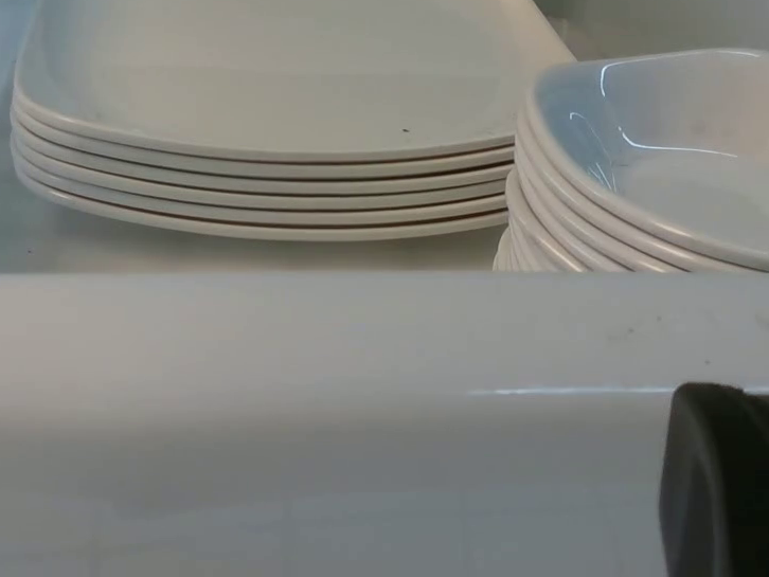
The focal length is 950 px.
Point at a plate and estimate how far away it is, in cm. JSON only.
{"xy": [229, 46], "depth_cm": 44.9}
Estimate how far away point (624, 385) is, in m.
0.12
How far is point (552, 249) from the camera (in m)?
0.27
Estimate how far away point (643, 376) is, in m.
0.12
